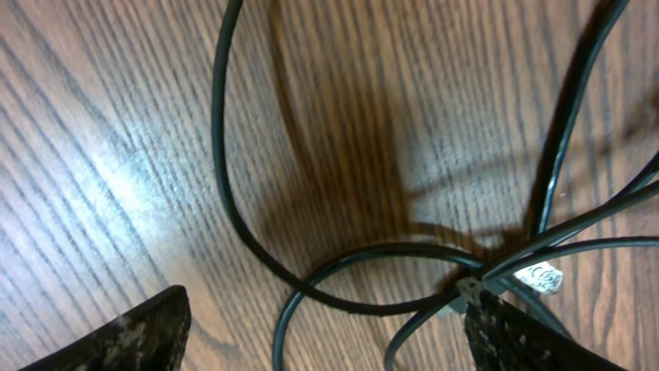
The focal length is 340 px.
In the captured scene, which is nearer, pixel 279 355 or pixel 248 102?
pixel 248 102

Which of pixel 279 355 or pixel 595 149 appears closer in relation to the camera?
pixel 595 149

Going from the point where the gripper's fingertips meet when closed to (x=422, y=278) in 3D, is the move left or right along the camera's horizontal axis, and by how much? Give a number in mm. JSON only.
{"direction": "right", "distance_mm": 37}

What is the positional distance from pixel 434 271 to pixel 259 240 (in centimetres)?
6.8

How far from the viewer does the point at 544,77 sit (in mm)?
109

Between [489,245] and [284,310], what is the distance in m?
0.083

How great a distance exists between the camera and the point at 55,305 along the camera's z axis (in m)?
0.131

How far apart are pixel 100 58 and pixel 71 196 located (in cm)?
5.0

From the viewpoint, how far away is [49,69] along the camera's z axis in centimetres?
10.5

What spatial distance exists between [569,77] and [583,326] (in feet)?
0.339

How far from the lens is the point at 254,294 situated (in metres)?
0.131

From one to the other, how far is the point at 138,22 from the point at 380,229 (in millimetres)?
104

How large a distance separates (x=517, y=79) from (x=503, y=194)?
0.040 m

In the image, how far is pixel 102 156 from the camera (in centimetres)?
11.3

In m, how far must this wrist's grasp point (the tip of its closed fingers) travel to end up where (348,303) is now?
0.040

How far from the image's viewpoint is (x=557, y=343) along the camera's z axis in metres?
0.063

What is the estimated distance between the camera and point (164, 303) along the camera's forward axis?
83 mm

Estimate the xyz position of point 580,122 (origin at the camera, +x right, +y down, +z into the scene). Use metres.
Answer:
(0.086, -0.022, 0.114)

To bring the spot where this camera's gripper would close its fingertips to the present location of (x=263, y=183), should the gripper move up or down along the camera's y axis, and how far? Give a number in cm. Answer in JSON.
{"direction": "up", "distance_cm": 3.4}

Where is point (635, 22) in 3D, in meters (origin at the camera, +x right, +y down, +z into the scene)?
(0.096, -0.052, 0.105)

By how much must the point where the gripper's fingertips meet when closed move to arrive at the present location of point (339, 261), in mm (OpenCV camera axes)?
(4, -6, 30)

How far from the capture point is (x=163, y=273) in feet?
0.418

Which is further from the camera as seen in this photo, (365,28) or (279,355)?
(279,355)

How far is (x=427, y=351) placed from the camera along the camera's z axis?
14.2 centimetres

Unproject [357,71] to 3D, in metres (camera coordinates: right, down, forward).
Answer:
(0.009, -0.037, 0.107)
